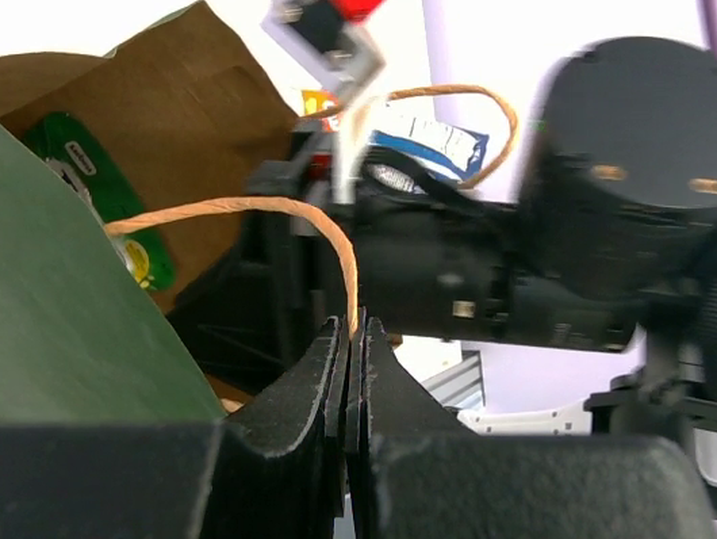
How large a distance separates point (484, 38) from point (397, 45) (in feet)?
0.545

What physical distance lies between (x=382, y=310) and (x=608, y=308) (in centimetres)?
8.1

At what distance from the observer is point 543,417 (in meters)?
0.502

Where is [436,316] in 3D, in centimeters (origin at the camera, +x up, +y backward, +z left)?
(-1.6, -19.5, -3.0)

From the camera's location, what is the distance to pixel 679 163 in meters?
0.118

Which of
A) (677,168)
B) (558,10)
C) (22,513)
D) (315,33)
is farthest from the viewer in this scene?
(558,10)

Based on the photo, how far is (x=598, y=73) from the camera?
0.130 metres

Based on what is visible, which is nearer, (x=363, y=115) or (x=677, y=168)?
(x=677, y=168)

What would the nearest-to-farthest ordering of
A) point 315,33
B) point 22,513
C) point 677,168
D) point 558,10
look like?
1. point 22,513
2. point 677,168
3. point 315,33
4. point 558,10

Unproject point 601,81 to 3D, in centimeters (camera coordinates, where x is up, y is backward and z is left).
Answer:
(4.8, -12.9, -6.2)

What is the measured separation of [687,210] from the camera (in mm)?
115

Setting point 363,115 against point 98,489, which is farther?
point 363,115

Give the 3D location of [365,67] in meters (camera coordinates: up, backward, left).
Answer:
(0.063, -0.161, -0.003)

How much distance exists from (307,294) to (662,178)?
0.394ft

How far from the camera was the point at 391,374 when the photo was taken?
9.9cm

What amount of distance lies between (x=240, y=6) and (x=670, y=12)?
592 millimetres

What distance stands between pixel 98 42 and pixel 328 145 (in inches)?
14.13

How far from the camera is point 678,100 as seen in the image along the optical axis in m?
0.125

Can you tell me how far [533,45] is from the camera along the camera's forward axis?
0.827 metres

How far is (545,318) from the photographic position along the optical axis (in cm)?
18.7

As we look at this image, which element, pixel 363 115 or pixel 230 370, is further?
pixel 230 370

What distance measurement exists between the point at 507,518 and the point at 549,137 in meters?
0.110

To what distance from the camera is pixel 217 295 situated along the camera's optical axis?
21.6 cm
